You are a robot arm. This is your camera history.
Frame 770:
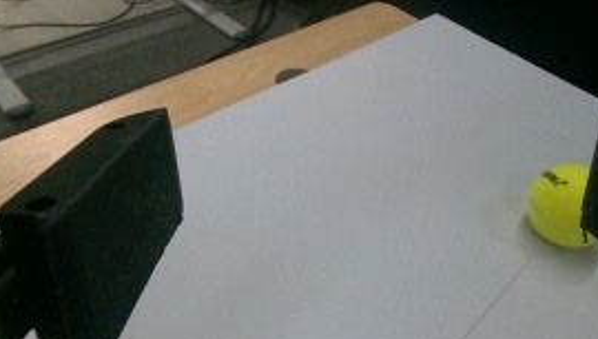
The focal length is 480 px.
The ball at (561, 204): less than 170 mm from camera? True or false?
False

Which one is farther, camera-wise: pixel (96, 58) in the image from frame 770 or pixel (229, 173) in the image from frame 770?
Pixel (96, 58) in the image from frame 770 is deeper.

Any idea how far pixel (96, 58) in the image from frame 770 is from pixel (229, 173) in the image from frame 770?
Looks like 1477 mm.

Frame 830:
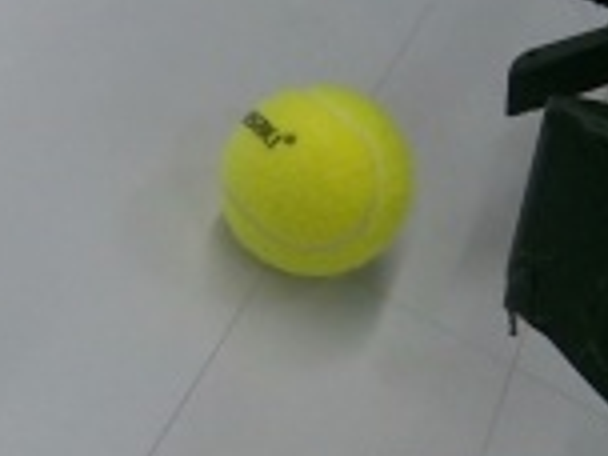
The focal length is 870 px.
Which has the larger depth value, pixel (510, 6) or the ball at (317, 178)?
I think pixel (510, 6).

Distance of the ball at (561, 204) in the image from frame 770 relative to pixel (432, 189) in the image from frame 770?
109 mm or so.

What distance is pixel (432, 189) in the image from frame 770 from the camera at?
Depth: 418 mm.

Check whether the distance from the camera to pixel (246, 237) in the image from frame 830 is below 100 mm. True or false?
False

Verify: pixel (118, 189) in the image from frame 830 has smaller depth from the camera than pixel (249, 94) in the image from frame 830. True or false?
True

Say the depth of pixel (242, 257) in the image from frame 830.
Close to 333 mm.

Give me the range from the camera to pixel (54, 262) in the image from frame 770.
65 mm from the camera.

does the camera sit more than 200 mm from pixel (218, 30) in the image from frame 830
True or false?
True

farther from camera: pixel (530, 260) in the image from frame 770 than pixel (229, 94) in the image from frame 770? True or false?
False

